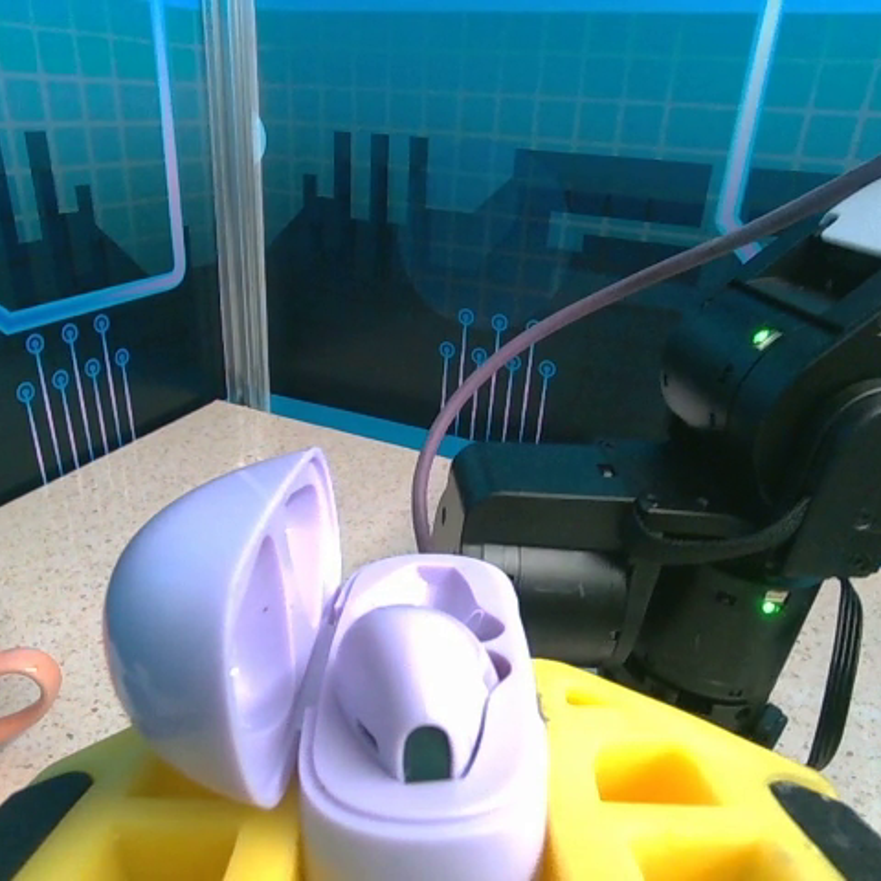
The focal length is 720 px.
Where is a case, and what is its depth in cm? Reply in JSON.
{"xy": [419, 790], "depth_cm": 5.2}
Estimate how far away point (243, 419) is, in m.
0.797
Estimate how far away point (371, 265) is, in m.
0.765
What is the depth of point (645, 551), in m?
0.205
